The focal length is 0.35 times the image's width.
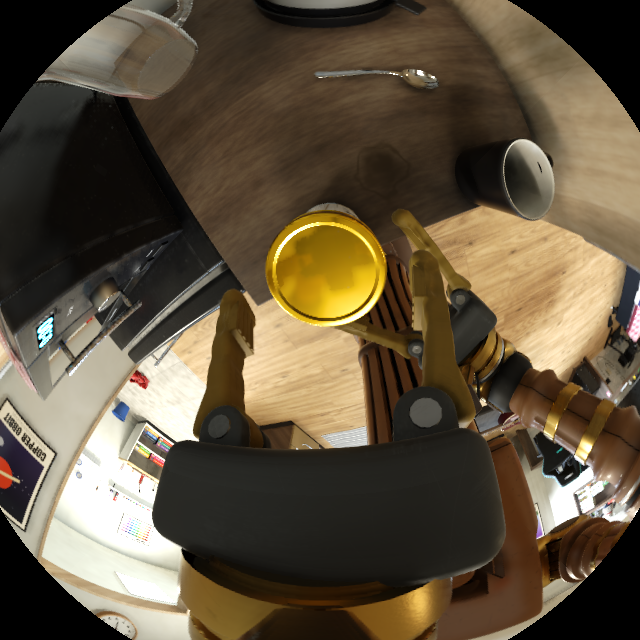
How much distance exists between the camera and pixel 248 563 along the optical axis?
0.023 m

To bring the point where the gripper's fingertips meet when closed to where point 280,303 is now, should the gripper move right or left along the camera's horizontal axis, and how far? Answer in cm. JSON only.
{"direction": "left", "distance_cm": 3.1}

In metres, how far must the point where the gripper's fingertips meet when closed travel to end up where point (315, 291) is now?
0.016

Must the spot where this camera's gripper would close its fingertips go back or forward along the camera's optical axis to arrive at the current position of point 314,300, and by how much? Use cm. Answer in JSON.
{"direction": "forward", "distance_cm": 1.9}

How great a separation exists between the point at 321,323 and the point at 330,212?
77 mm

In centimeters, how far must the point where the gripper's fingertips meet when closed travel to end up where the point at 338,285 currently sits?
1.5

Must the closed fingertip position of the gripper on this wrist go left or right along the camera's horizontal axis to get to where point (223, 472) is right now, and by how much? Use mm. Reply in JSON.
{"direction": "left", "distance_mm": 26}

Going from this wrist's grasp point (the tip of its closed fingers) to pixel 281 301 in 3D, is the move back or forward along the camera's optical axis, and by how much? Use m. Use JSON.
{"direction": "forward", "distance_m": 0.020}

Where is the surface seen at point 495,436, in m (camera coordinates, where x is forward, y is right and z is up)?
(2.277, 2.606, -1.730)

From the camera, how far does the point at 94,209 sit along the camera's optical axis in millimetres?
131

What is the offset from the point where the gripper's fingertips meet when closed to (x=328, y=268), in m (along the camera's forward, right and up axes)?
(0.005, 0.002, 0.013)

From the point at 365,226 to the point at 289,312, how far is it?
0.079 metres

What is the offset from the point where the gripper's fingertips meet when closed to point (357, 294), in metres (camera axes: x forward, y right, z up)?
(0.014, 0.022, -0.003)

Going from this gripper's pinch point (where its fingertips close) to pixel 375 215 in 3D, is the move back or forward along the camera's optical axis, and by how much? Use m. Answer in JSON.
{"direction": "forward", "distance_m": 0.098}

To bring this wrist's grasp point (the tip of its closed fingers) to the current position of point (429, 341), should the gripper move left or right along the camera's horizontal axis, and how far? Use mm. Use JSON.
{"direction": "right", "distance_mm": 36}

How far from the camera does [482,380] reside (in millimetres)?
172

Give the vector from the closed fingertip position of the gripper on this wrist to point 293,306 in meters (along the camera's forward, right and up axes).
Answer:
(0.023, -0.022, -0.011)

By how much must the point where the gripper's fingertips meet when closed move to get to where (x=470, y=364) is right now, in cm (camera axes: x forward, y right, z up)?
(3.2, 13.1, -6.0)

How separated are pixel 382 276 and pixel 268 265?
0.244 ft

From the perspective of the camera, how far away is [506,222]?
904 mm
